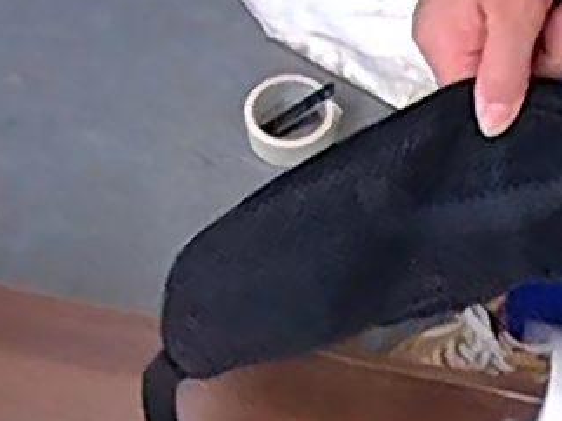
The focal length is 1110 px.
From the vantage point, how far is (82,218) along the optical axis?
1.132 metres

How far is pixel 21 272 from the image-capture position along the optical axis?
43.73 inches

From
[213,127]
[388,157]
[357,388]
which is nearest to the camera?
[388,157]

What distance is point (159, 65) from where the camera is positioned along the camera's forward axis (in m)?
1.210

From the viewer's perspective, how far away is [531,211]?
50.4 cm

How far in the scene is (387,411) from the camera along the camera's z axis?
77.3cm

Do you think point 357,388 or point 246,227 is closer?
point 246,227

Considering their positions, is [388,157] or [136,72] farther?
[136,72]

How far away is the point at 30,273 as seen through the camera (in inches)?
43.66

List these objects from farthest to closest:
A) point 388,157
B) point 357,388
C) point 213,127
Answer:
point 213,127 → point 357,388 → point 388,157

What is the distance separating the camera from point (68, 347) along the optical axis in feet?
2.626

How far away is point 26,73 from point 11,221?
0.619ft

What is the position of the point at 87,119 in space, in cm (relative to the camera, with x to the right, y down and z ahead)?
(-20.6, -9.7, 118.0)

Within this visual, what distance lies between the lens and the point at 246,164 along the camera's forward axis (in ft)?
3.790

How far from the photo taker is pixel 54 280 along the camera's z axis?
1.109 meters

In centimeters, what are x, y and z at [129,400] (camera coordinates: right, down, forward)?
(-10.5, 13.2, 77.5)

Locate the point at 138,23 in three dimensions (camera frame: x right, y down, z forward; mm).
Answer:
(-162, -213, 1256)

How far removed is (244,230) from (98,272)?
0.627 m

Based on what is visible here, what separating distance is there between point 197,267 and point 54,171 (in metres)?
0.668

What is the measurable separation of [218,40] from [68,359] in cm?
52.4

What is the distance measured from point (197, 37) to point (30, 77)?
190 mm

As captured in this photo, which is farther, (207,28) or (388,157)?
(207,28)

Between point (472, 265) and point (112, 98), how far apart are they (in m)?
0.752
